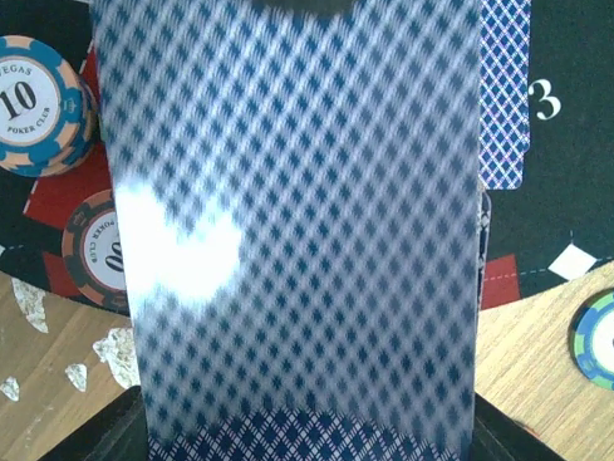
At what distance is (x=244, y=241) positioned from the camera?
0.075 metres

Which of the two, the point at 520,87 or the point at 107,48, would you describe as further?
the point at 520,87

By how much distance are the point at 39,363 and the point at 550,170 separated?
7.95 inches

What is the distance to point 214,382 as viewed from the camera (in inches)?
3.09

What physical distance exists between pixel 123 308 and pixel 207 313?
0.093 m

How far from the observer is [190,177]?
0.074m

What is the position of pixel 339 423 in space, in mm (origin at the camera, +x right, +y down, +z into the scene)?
(5, 31, 78)

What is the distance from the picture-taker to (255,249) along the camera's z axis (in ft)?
0.247

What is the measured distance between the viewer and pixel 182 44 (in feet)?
0.233

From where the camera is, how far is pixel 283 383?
0.256 feet

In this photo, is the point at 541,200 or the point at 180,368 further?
the point at 541,200

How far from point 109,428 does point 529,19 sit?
0.168 metres

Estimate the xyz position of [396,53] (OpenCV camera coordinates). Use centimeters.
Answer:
(1.2, -2.5, 7.0)

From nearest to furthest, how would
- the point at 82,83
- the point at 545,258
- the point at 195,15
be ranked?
the point at 195,15, the point at 82,83, the point at 545,258

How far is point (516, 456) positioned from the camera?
63 millimetres

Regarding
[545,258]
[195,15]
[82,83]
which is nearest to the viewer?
[195,15]

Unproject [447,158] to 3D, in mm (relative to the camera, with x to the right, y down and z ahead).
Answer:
(21, -10, 73)

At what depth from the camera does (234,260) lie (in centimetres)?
7.5

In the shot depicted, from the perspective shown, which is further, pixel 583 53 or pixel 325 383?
pixel 583 53

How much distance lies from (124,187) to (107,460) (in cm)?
3.9

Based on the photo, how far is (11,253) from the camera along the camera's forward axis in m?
0.176

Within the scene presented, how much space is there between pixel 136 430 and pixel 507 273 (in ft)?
0.475

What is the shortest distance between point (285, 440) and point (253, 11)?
66 mm
